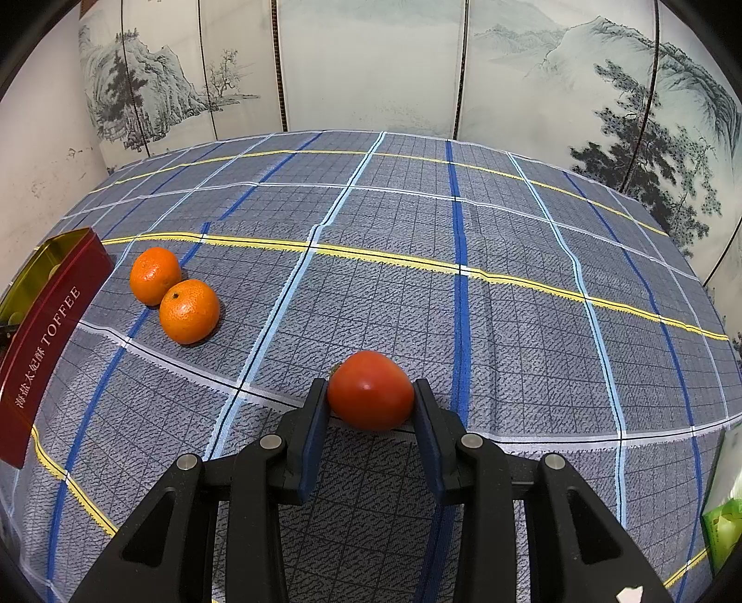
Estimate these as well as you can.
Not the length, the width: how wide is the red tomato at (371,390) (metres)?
0.034 metres.
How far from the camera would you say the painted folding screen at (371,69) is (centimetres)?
53.5 centimetres.
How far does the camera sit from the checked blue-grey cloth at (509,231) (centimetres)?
21.6 centimetres.
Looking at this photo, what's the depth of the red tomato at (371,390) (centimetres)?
10.0 centimetres.
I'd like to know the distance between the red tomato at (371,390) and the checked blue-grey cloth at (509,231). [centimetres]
19.4 centimetres.
